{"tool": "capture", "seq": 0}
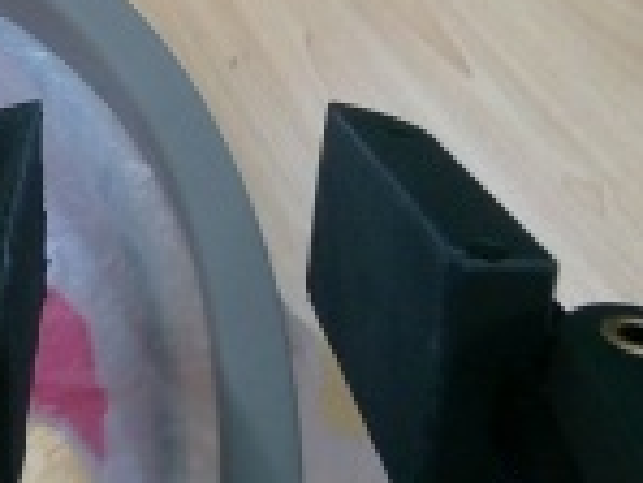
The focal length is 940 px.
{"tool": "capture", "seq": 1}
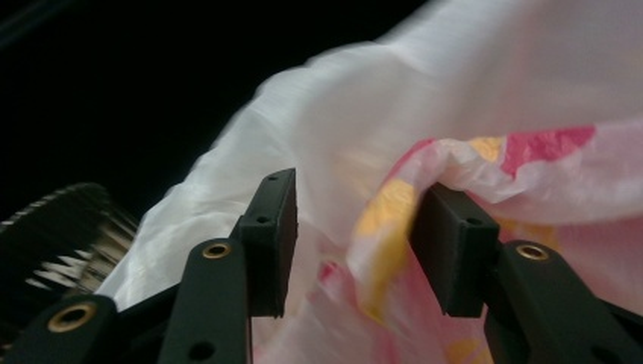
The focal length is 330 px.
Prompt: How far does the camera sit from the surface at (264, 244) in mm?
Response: 80 mm

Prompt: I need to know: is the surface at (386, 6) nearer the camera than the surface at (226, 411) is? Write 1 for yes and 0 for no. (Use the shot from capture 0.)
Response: 0

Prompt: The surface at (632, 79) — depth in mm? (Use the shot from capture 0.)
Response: 454 mm

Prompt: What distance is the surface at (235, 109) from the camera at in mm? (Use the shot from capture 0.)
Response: 438 mm

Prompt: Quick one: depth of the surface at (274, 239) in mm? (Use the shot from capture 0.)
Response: 411 mm

